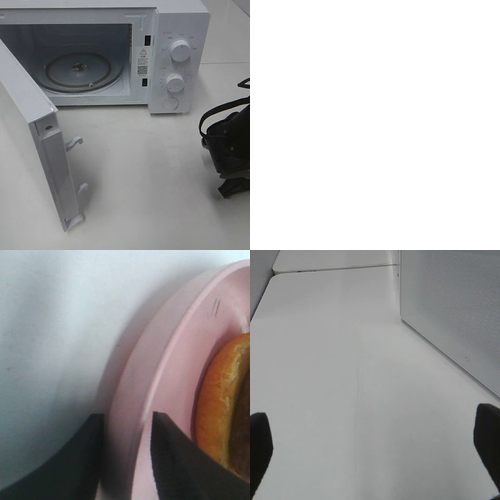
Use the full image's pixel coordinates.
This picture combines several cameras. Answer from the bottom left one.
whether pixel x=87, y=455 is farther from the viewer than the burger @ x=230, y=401 No.
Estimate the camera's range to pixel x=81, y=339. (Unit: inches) 4.7in.
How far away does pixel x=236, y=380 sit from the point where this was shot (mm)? 171mm.
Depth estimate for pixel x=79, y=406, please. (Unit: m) 0.123m.
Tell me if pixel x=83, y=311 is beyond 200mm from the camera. No.
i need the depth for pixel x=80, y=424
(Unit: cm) 10.5cm.
